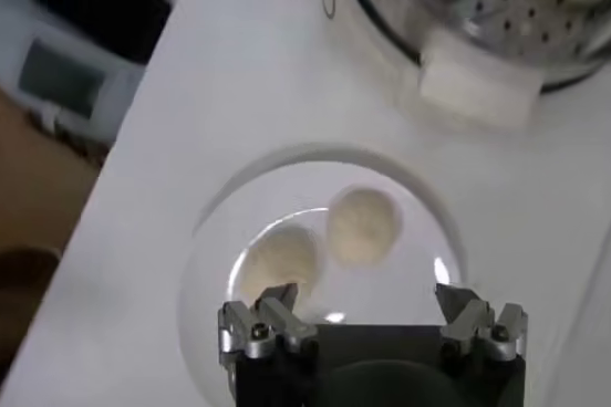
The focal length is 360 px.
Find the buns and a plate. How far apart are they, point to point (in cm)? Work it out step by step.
Buns: pixel (364, 223), depth ~ 38.7 cm
Plate: pixel (214, 265), depth ~ 37.0 cm
Difference in the image plane ~ 16.0 cm
Depth difference = 38.7 - 37.0 = 1.7 cm
Distance = sqrt(difference in the image plane**2 + depth difference**2) = sqrt(16.0**2 + 1.7**2) = 16.1 cm
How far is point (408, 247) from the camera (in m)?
0.395
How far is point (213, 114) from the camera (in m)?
0.377
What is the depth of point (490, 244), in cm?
41.0
